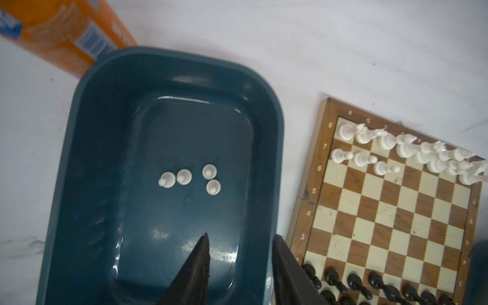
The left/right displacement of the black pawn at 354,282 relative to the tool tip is 12.8 cm right.
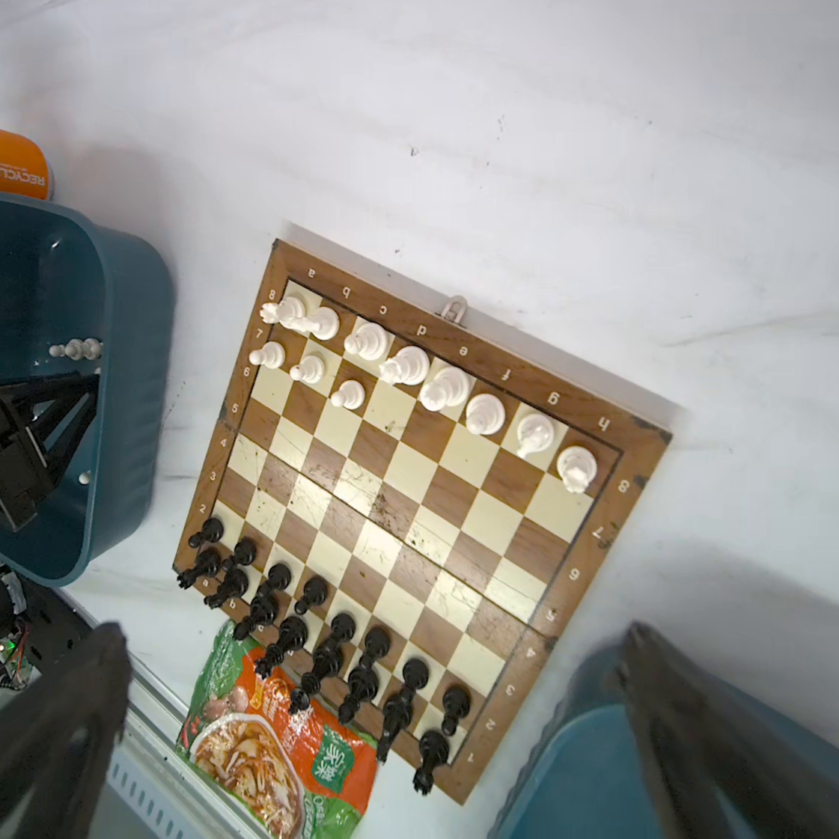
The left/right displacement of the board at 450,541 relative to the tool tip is 4.7 cm right.
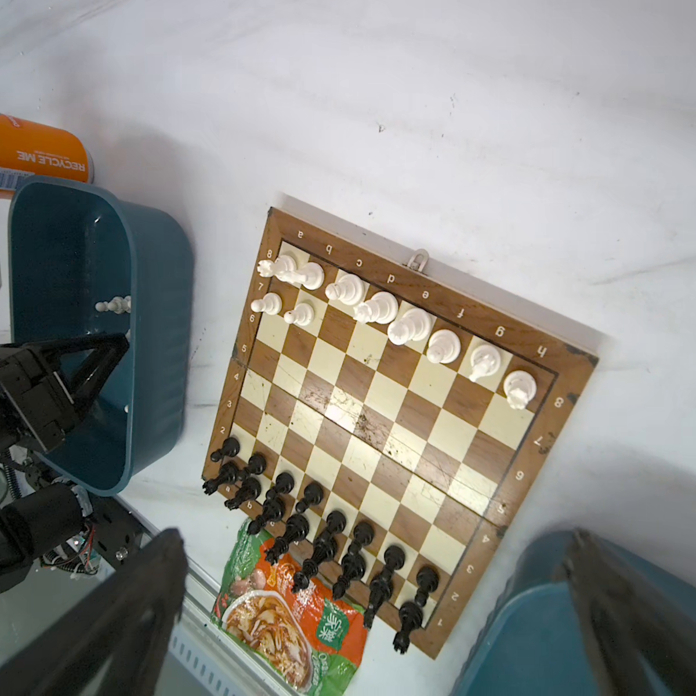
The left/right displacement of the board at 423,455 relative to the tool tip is 3.6 cm right.
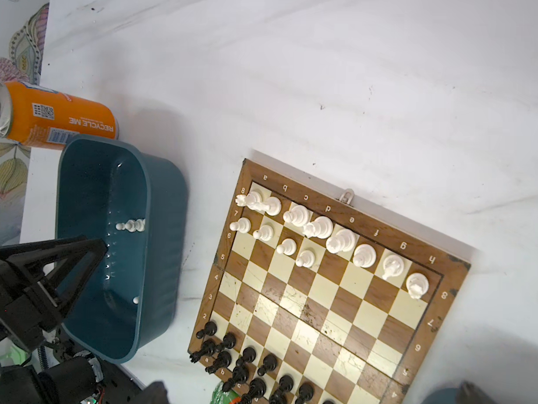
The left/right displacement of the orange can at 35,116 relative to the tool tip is 29.7 cm left.
